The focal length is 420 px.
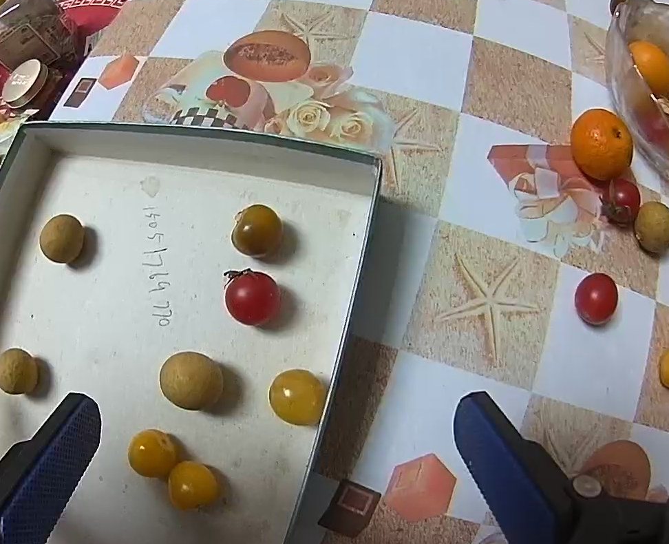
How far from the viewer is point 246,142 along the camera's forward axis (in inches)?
7.04

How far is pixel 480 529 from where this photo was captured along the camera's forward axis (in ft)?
0.52

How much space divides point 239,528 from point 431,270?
146mm

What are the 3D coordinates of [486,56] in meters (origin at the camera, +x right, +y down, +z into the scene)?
(0.094, -0.126, 0.217)

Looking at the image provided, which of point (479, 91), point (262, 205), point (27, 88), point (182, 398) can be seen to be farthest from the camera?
point (27, 88)

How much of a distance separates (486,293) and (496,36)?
0.528ft

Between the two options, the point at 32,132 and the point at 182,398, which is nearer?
the point at 182,398

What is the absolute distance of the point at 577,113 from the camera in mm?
205

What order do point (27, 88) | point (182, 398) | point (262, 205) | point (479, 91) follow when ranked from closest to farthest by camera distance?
point (182, 398), point (262, 205), point (479, 91), point (27, 88)

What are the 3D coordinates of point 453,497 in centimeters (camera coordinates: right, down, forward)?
(5.6, 9.9, 16.4)

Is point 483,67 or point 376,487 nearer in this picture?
point 376,487

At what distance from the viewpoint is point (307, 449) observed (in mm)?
170

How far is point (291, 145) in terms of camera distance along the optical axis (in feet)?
0.57

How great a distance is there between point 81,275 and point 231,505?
140mm

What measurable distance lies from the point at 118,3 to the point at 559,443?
2.517 ft

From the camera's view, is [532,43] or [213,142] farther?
[532,43]

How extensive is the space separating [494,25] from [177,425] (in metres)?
0.29

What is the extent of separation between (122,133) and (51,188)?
72mm

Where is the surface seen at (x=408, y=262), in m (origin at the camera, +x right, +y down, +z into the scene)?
(0.034, -0.005, 0.191)

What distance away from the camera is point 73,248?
0.612 ft

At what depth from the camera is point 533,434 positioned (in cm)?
16.8

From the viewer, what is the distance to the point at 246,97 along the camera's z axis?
21.9 centimetres

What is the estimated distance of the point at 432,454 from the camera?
170 mm
